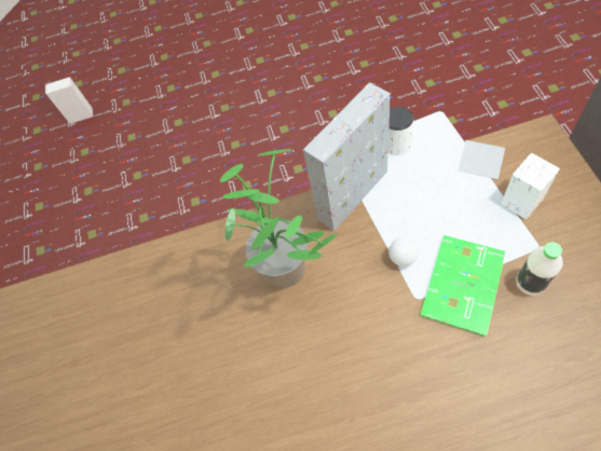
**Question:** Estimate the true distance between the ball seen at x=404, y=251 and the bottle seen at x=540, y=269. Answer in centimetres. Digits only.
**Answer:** 27.1

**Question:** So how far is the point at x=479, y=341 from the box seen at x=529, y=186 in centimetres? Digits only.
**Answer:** 34.7

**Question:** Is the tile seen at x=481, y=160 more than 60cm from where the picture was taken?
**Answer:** yes

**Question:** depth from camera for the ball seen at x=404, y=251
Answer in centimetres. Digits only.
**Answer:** 115.3

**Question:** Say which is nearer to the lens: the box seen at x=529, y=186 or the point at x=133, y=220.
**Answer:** box seen at x=529, y=186

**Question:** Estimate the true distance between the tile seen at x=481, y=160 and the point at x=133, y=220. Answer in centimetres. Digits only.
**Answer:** 160.8

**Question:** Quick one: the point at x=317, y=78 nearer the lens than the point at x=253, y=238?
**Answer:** no

